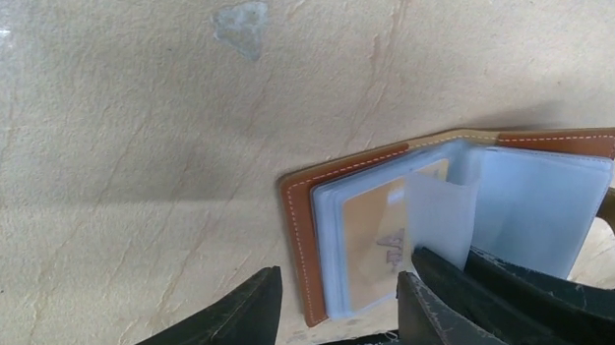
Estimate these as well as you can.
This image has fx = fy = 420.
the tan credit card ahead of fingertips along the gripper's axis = 4.1 centimetres
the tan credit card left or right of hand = right
